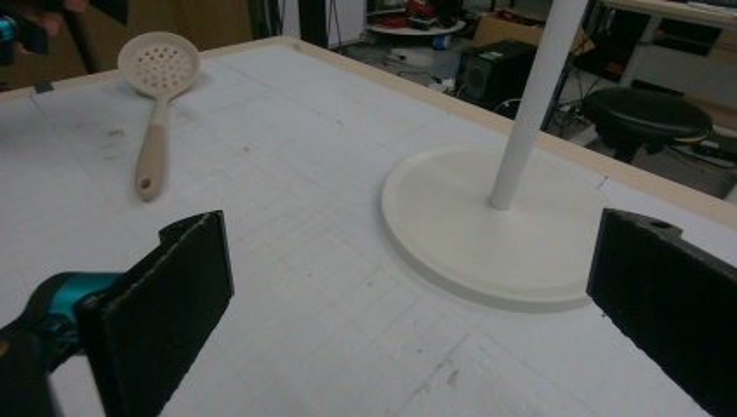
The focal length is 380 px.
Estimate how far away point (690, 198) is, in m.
0.367
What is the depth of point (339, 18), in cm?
247.9
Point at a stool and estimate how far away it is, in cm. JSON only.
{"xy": [640, 117], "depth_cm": 98.2}
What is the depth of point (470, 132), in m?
0.454
